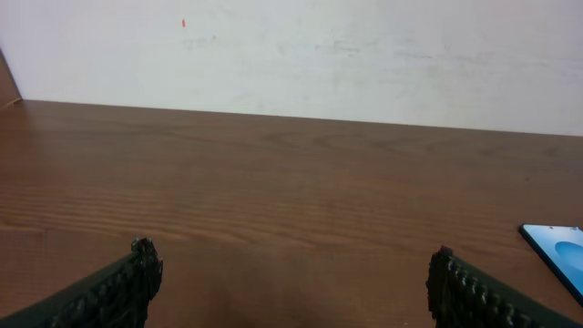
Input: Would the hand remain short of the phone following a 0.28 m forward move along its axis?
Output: No
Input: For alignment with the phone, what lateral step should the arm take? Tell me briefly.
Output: 0.307 m right, more or less.
